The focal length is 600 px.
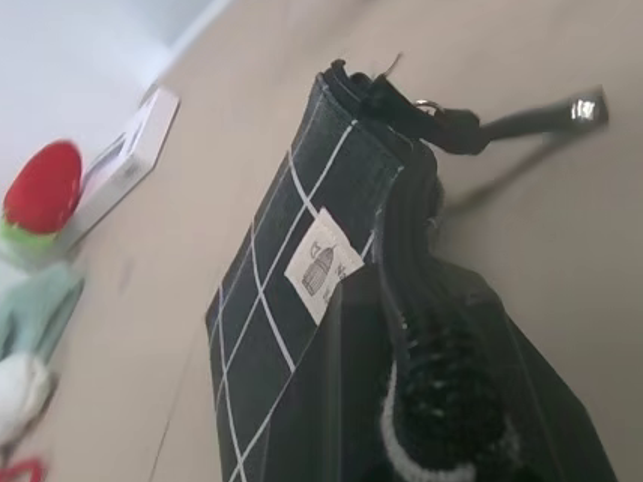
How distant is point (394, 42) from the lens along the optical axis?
0.859 ft

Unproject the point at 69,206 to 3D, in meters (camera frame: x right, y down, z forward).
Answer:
(-0.239, -0.033, 0.576)

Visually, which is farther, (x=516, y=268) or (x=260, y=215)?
(x=260, y=215)

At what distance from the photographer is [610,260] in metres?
0.120

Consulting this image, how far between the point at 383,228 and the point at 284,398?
0.031 m

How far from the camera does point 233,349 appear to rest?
0.186 meters

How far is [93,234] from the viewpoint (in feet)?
1.891

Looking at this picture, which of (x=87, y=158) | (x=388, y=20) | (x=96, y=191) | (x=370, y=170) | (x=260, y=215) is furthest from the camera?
(x=87, y=158)

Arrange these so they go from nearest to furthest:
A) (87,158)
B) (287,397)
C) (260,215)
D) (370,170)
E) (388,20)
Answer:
(287,397) → (370,170) → (260,215) → (388,20) → (87,158)

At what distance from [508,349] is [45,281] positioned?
0.482 metres

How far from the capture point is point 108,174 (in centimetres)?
54.8

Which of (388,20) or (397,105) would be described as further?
(388,20)

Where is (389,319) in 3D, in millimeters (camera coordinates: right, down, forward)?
(8, 9, 69)

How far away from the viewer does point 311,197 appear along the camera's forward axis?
158 millimetres

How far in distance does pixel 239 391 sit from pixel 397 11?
0.192 meters

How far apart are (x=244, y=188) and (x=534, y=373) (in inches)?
10.28

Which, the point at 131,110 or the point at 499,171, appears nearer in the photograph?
the point at 499,171

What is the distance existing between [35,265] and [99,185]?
0.392 feet

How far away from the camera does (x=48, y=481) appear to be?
0.323m

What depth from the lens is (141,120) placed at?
0.555 m

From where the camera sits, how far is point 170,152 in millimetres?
505

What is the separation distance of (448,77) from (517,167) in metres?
0.067

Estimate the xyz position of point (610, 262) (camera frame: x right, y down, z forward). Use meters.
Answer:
(0.060, 0.004, 0.120)
